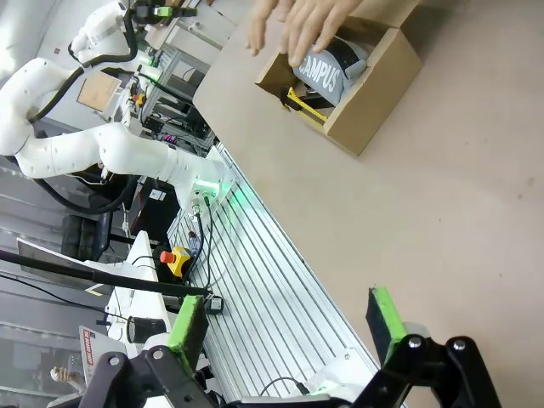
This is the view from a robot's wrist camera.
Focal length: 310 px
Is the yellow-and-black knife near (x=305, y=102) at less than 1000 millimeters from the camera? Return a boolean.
True
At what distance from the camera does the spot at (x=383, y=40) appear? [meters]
Approximately 0.347 meters.
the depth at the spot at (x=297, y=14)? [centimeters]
Approximately 34.6 centimeters.
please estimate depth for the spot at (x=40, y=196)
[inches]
Approximately 137.0 inches.
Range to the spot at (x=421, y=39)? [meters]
Approximately 0.397 meters.
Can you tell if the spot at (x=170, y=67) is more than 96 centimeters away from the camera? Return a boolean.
True
